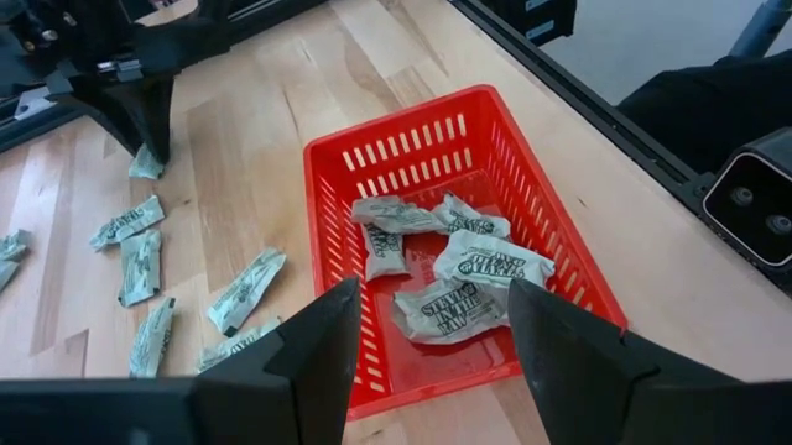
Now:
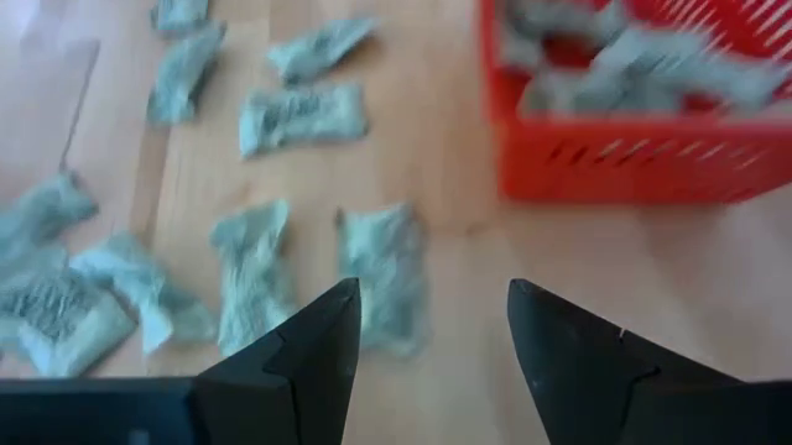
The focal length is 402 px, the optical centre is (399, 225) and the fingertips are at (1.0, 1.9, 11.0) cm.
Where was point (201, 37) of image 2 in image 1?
[160, 306]
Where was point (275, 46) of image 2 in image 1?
[211, 304]
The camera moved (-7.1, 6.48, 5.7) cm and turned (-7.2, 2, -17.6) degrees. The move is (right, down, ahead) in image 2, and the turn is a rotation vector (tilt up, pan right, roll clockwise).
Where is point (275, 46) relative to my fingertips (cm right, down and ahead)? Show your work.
Same point in image 1: (211, 304)
Lens distortion: small
With the camera's turn undone = (211, 304) rotated by (7.2, -2, 17.6) degrees = (188, 191)
Shift in y = 191 − 46 = 145 px
Pixels from centre = 191 − 225 = -34 px
Depth = (focal length × move down − pixels from centre × move ahead) ÷ shift = (402 × 6.48 − (-34) × 5.7) ÷ 145 = (2604.96 − (-193.8)) ÷ 145 = 2798.76 ÷ 145 = 19.3 cm
Right of the camera ≈ -6.0 cm
Down from the camera ≈ -8.7 cm
From the fingertips = (right, down, depth) − fingertips = (-6.0, -8.7, 19.3) − (1.0, 1.9, 11.0) = (-7.0, -10.6, 8.3) cm
If I closed now, would that point be between the fingertips? no
